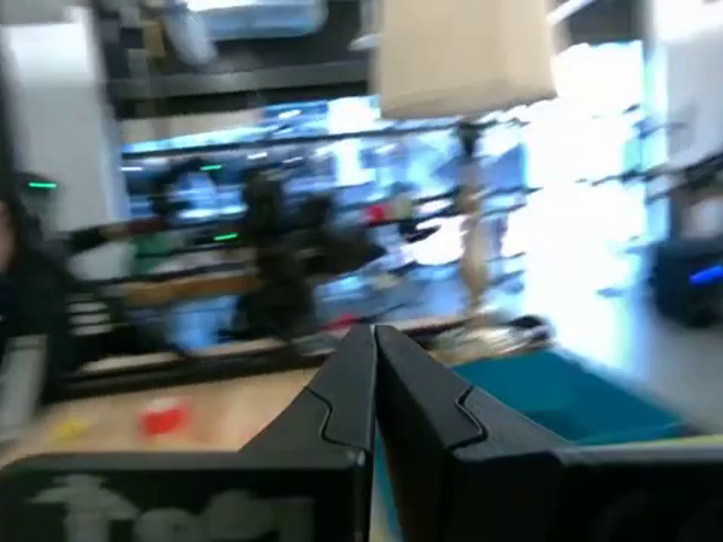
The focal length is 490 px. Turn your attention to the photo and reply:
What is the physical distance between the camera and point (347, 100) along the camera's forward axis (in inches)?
176.54

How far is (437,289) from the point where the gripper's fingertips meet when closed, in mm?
4368

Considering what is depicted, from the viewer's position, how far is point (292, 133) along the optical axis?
441.9cm

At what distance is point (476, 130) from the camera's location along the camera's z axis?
2.192ft

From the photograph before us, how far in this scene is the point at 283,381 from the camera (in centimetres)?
71.4

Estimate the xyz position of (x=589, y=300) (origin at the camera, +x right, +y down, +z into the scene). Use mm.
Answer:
(1841, 236, 4075)

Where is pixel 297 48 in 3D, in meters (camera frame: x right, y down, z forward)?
(-0.576, -1.987, 4.360)

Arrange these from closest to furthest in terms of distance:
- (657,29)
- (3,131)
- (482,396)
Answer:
(482,396) → (3,131) → (657,29)

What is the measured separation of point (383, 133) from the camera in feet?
15.038

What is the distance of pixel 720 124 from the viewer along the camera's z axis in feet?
12.579

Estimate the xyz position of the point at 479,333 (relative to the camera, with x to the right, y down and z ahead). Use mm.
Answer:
(168, 89, 715)

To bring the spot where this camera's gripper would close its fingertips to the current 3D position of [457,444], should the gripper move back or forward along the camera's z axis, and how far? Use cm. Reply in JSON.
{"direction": "back", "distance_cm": 4.6}

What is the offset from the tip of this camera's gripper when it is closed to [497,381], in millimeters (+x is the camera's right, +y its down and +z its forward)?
(146, 105, 446)

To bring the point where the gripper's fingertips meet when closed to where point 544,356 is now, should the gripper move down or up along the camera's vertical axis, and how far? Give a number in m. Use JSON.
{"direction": "down", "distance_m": 0.077}

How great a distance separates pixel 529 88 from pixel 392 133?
13.730 feet

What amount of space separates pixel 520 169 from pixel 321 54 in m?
2.123

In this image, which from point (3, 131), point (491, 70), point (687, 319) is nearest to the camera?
point (491, 70)

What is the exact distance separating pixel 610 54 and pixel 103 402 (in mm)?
4710

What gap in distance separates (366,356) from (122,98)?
4662 millimetres

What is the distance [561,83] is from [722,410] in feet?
7.140

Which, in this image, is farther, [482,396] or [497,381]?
[497,381]

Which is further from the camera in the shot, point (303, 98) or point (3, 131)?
point (303, 98)

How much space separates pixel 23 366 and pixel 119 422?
0.174 metres

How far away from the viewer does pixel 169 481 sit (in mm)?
35

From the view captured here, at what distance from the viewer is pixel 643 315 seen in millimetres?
3547

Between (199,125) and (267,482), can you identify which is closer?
(267,482)

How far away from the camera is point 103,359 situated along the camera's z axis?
0.796 m
